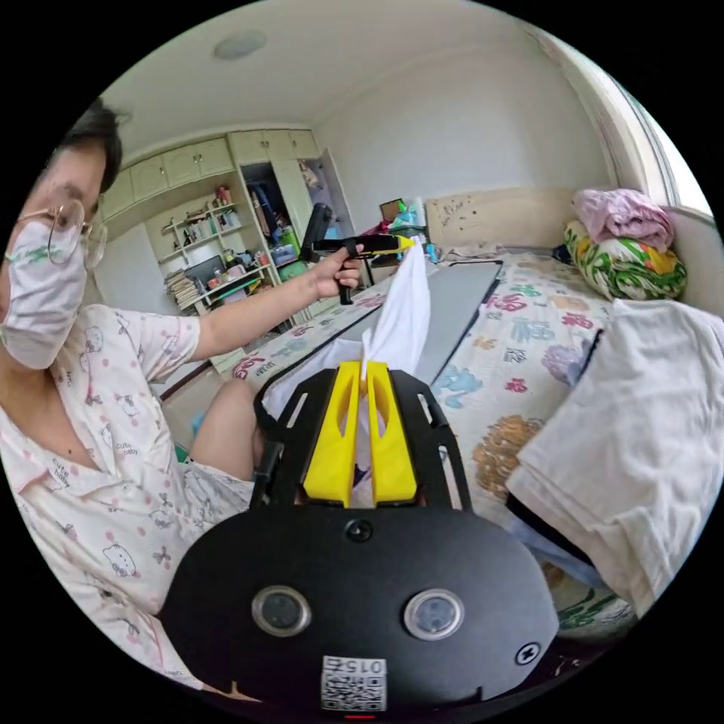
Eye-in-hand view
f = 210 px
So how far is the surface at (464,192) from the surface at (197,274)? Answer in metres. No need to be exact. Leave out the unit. 4.1
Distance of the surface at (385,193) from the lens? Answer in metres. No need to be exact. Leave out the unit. 2.7
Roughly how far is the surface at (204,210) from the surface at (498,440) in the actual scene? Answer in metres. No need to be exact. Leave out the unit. 4.6
